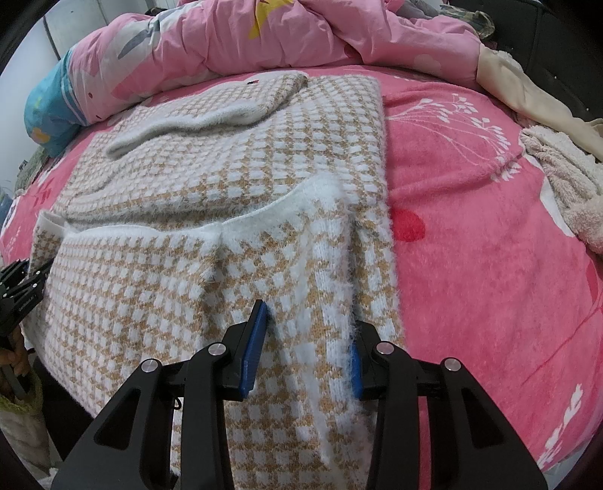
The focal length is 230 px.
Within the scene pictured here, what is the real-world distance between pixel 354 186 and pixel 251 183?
0.061m

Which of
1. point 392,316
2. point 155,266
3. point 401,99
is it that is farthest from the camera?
point 401,99

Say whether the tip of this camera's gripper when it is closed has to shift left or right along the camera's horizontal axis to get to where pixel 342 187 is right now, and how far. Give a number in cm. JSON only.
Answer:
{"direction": "right", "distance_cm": 2.4}

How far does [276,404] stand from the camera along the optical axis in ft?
0.315

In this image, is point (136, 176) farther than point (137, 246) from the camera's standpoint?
Yes

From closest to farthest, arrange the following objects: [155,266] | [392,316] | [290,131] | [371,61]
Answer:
[392,316] < [155,266] < [290,131] < [371,61]

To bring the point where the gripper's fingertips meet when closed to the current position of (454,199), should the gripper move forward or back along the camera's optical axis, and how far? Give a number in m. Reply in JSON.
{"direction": "forward", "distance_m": 0.027}

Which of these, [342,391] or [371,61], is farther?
[371,61]

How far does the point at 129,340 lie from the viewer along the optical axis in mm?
112

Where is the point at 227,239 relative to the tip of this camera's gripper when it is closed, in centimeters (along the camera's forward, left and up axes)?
(0.2, 4.3, 4.3)

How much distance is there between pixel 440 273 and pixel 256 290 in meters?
0.113

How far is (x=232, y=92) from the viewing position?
8.28 inches

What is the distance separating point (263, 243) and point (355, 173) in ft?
0.234

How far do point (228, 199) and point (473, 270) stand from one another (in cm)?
16.6

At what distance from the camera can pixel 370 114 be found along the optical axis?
163mm

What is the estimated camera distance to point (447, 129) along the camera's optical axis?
0.190m

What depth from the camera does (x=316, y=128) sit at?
154 millimetres

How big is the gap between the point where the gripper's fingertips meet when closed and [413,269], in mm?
75

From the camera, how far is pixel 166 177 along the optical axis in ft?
0.482

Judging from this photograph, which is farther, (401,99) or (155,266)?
(401,99)

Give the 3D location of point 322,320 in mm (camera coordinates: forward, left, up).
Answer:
(94, -10, -29)

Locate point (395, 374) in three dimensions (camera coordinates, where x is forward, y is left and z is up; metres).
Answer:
(0.062, -0.031, -0.040)

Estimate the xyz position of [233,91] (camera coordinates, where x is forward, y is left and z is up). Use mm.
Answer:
(213, 74, 182)

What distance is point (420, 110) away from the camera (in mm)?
206

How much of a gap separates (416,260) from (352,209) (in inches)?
2.16

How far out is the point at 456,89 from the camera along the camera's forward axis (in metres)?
0.245

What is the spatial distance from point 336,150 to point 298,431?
0.552 ft
